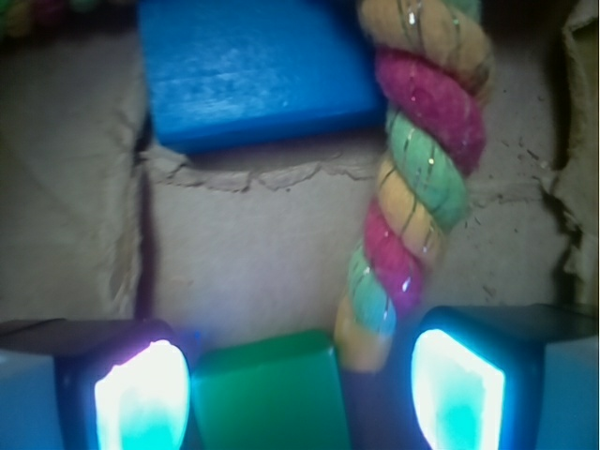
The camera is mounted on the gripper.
Q1. What distance separates the blue block at (253, 76) from the camera?
A1. 2.1 inches

Q2. Distance of the surface at (353, 382) from the lens?
A2. 2.3 inches

Q3. What depth would a depth sensor at the camera report for the surface at (93, 175)?
A3. 2.5 inches

